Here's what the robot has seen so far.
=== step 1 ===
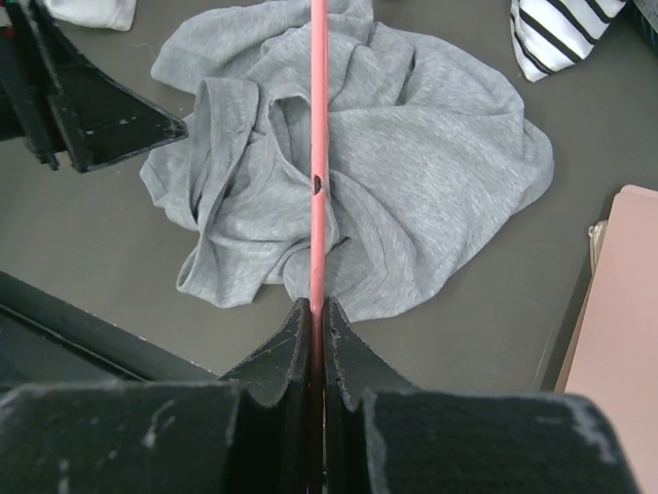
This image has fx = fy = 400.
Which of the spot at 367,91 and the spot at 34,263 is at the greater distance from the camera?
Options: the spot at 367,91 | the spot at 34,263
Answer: the spot at 34,263
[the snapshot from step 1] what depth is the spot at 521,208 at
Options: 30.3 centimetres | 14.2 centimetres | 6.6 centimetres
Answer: 30.3 centimetres
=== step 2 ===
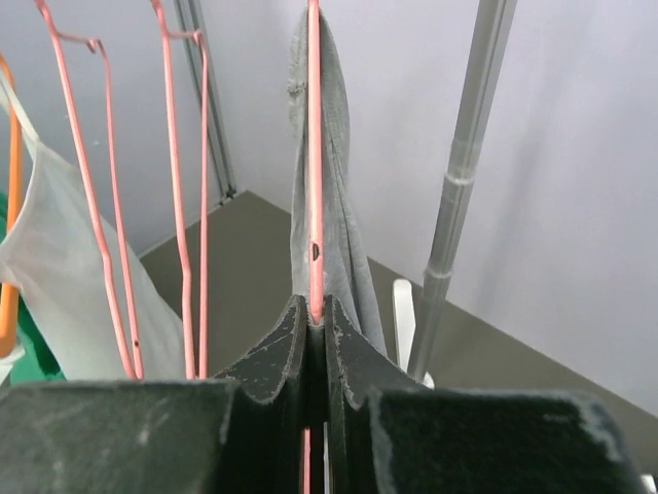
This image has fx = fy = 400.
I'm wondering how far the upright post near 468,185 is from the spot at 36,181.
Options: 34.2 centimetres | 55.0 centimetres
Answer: 34.2 centimetres
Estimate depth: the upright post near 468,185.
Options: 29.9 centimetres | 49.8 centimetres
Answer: 29.9 centimetres
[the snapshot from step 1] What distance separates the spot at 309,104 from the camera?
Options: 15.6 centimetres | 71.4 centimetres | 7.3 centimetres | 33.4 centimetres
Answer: 33.4 centimetres
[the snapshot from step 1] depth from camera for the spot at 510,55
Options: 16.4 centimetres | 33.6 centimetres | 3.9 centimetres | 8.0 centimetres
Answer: 33.6 centimetres
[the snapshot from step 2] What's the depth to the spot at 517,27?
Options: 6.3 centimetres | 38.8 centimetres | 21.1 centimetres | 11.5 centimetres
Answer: 38.8 centimetres
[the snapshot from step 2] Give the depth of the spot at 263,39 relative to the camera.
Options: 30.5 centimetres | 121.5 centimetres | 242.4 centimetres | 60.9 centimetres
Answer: 60.9 centimetres
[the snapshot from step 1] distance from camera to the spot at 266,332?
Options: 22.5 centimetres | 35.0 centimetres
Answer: 35.0 centimetres
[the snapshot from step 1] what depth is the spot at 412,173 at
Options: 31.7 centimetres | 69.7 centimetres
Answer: 31.7 centimetres
